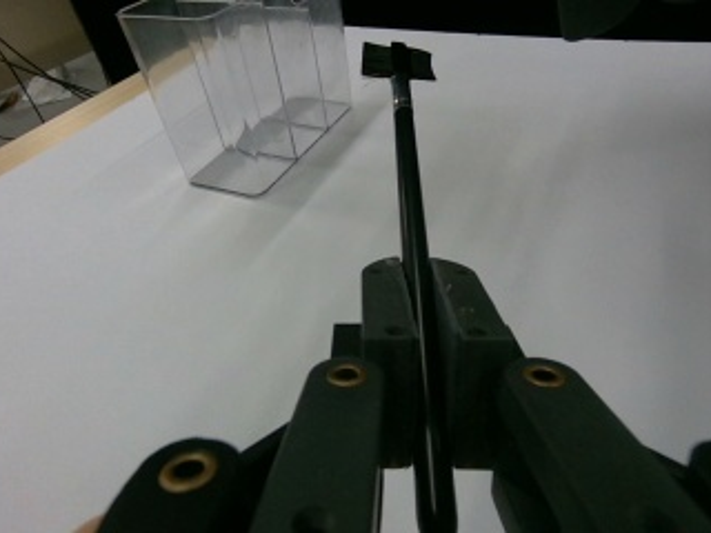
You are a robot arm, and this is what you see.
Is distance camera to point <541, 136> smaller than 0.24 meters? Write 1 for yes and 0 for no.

0

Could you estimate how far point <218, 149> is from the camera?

Maybe 282 millimeters.

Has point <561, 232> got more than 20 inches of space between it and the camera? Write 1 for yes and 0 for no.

0

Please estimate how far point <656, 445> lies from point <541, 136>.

I'd say 210 millimeters.

